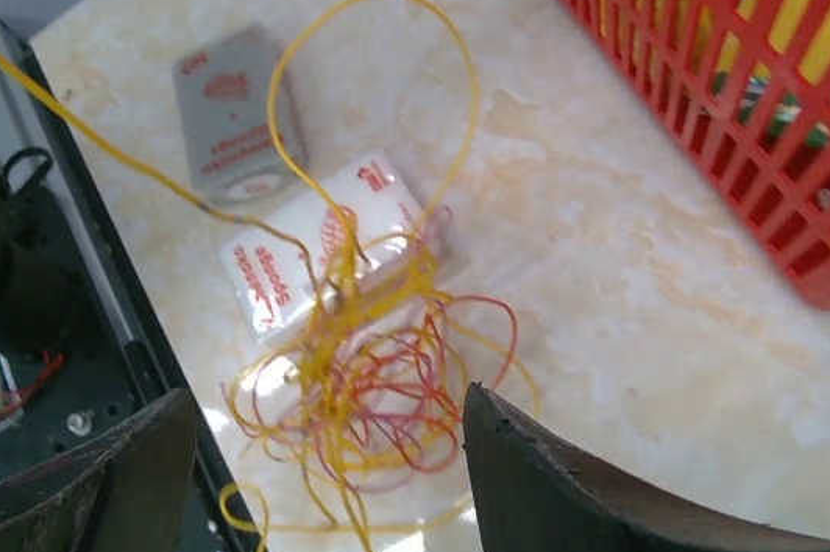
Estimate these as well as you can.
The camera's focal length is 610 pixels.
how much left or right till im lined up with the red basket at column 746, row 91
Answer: 157 millimetres right
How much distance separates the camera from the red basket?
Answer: 230 millimetres
